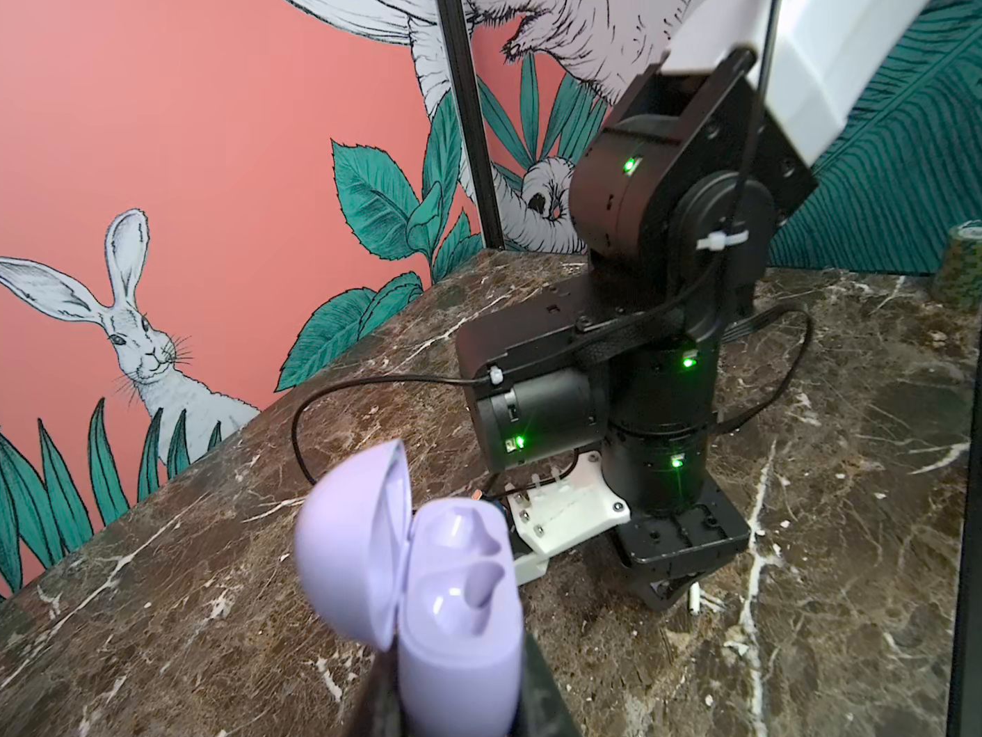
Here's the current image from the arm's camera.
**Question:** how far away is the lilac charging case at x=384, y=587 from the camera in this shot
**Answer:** about 7.4 cm

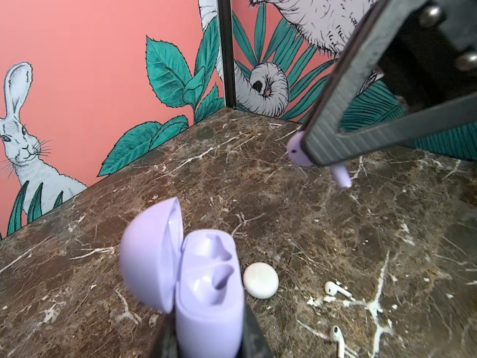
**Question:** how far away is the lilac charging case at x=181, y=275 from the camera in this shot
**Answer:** about 7.8 cm

